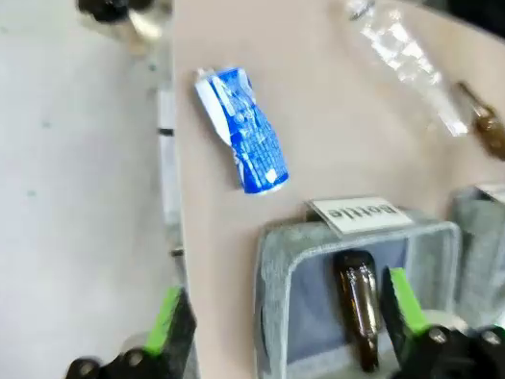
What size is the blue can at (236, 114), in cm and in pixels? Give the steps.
Physical size: about 13.1 cm
Edges: (215, 71), (273, 190)
Size in the image = sqrt((273 - 215)^2 + (190 - 71)^2) = 132 px
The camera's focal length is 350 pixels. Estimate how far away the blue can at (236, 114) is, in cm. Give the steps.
Depth = focal length * physical size / size in the image = 350 * 13.1 / 132 = 34.7 cm
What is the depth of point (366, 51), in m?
0.440
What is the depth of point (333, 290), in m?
0.456
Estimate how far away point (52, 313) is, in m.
1.077
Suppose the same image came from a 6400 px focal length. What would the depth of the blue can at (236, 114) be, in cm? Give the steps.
Depth = focal length * physical size / size in the image = 6400 * 13.1 / 132 = 635.2 cm
